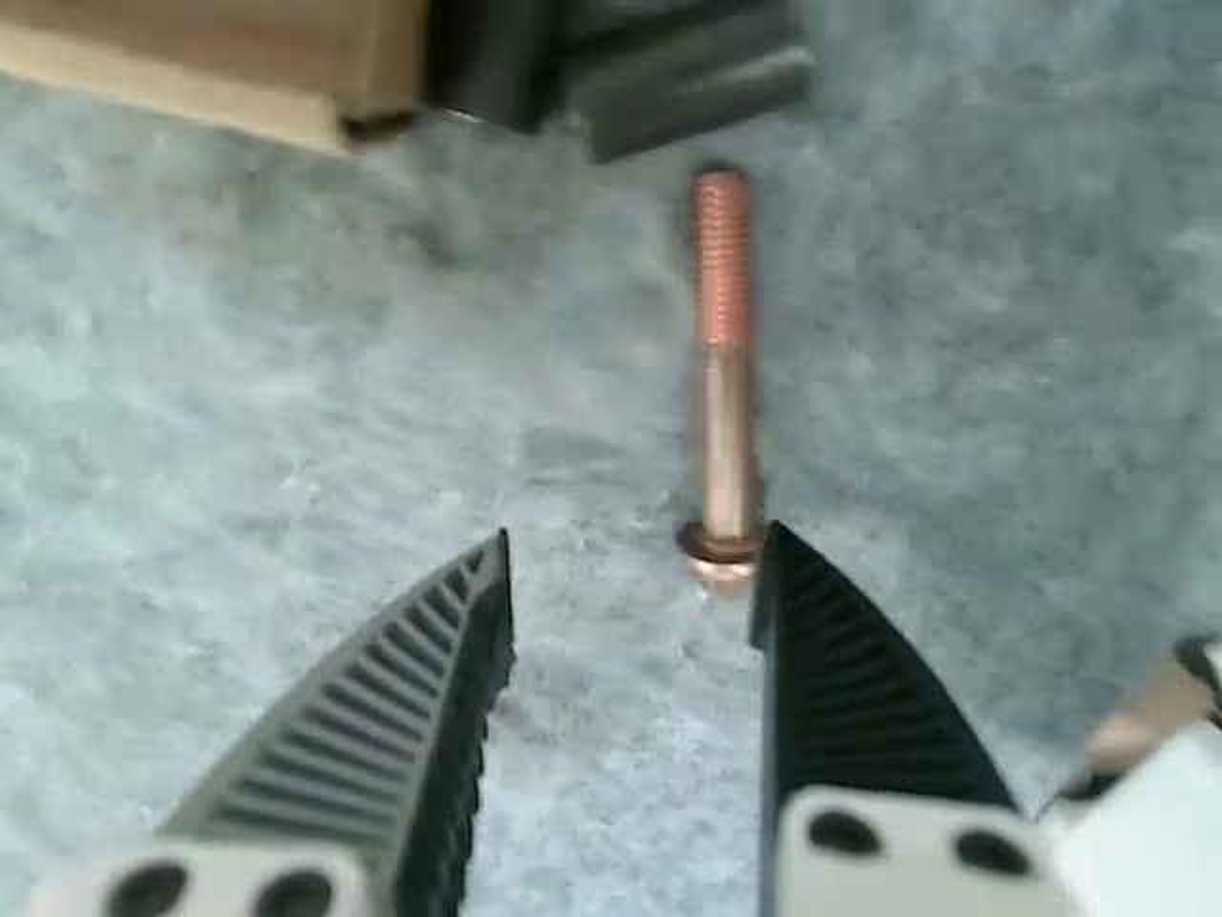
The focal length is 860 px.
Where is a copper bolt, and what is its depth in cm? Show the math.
Pixel: (724, 365)
Edges: (720, 169), (720, 581)
Apparent span = 581 − 169 = 412 px
Physical span ≈ 8.5 cm
Distance = focal length × physical span / apparent span = 860 × 8.5 / 412 = 17.7 cm
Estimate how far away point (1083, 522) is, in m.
0.188
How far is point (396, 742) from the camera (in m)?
0.091
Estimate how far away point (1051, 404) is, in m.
0.178
